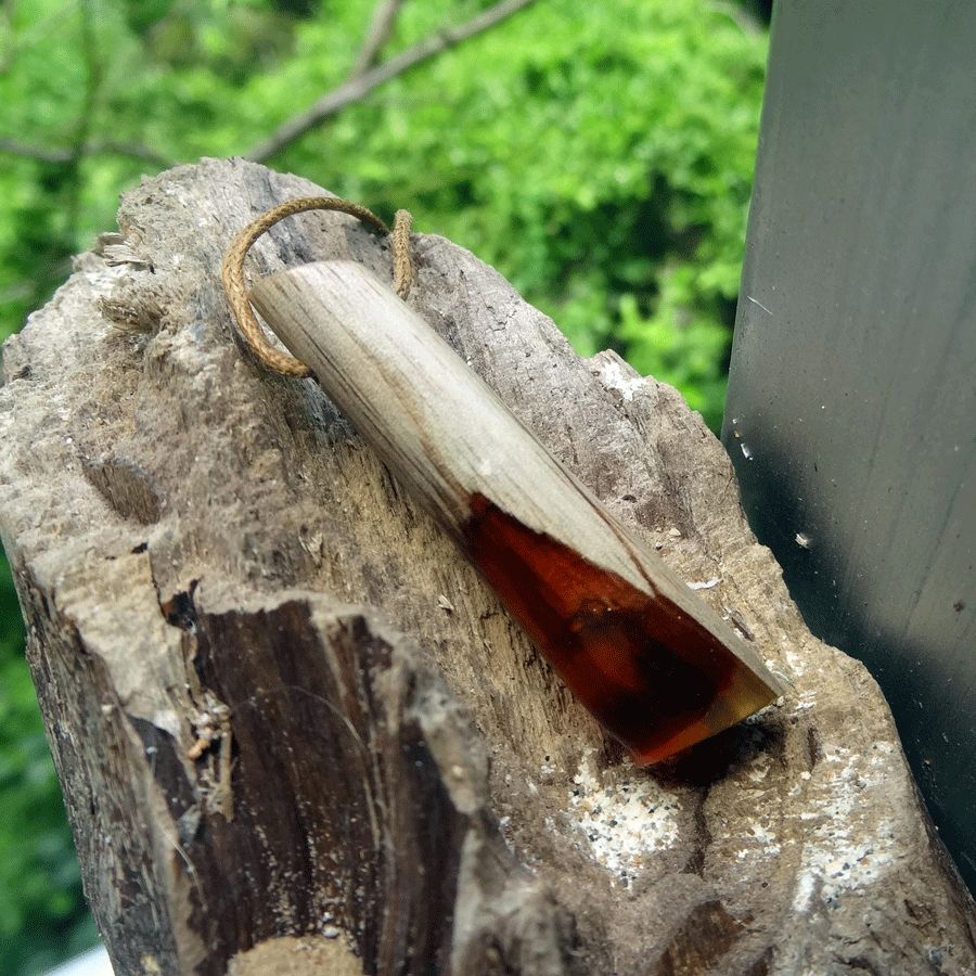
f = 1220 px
the tan cord loop grip opening: 1.7 centimetres.
the orange resin at (613, 640) estimated length: 2.6 centimetres.
the wooden pendant at (519, 517) len: 5.0 centimetres.
